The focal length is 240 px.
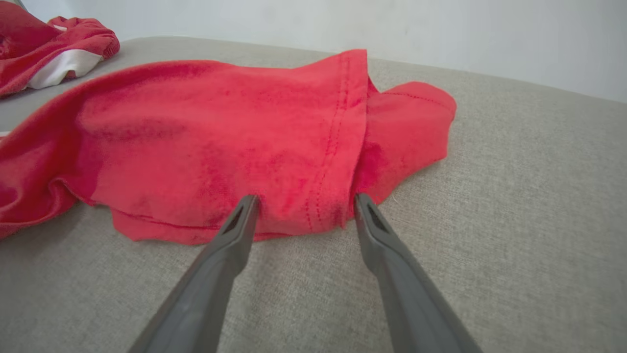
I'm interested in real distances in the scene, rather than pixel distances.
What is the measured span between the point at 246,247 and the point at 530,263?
0.132 metres

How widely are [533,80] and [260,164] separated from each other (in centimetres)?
51.7

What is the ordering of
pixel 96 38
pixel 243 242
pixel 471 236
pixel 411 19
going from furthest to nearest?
1. pixel 411 19
2. pixel 96 38
3. pixel 471 236
4. pixel 243 242

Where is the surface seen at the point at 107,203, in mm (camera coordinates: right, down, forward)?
(-127, 4, 141)

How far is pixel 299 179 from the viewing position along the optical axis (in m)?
0.118

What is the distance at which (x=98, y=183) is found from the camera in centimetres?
14.6

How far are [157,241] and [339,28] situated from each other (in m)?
0.518

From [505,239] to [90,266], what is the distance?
228mm

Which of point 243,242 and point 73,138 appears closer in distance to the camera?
point 243,242

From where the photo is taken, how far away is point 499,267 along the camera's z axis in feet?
0.366

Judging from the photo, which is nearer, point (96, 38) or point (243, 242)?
point (243, 242)

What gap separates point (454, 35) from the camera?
0.402 metres

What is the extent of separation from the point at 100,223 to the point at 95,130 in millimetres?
58

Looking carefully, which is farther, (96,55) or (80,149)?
(96,55)

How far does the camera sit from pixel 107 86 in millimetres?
144

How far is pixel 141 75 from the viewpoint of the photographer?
15.1cm

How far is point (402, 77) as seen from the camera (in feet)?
0.799

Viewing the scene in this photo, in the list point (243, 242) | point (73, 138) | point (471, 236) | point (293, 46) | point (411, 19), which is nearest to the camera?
point (243, 242)

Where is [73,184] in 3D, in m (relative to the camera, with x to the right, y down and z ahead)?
(-0.155, -0.008, 0.146)

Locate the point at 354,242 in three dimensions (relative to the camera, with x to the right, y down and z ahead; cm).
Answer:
(2.1, 2.5, 12.5)

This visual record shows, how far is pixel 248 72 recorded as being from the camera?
158 millimetres

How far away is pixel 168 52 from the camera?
0.336 metres

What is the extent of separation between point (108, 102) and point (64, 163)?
47 mm
